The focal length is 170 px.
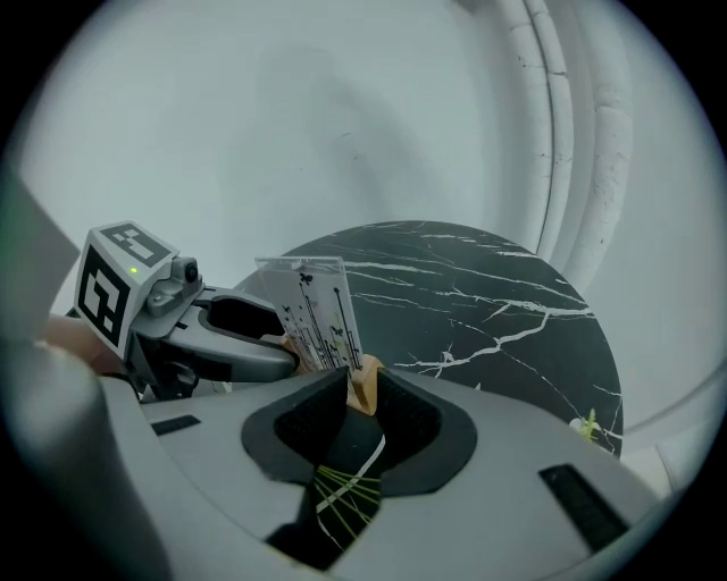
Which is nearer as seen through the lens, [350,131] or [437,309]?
[437,309]

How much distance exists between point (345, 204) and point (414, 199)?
23.0 centimetres

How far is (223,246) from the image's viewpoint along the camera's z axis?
493 millimetres

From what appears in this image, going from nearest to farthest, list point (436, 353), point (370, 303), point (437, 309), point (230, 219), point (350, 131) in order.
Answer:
point (436, 353)
point (437, 309)
point (370, 303)
point (350, 131)
point (230, 219)

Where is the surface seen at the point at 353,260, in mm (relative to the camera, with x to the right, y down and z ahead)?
(-24, -62, 378)

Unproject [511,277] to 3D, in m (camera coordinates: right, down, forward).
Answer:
(0.228, -0.017, 0.218)

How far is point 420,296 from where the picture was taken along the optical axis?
24.2 cm

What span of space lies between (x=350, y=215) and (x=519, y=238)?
2.305 feet

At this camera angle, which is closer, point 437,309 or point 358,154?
point 437,309

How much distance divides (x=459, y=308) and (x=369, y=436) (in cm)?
18.0

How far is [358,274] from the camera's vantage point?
0.331 metres

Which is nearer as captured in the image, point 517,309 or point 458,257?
point 517,309

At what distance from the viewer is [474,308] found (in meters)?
0.200

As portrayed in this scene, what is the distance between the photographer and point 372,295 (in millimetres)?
272

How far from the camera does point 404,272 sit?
0.296m

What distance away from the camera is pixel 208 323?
0.107m

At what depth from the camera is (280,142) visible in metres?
0.374

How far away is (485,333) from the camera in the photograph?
16.9cm

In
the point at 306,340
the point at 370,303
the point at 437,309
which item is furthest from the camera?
the point at 370,303

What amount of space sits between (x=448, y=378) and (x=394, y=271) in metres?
0.200

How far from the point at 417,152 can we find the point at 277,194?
1.489 feet

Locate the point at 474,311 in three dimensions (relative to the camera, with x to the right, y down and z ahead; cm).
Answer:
(14.0, 3.0, 19.6)

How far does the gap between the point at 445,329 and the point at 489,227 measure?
69.1 cm
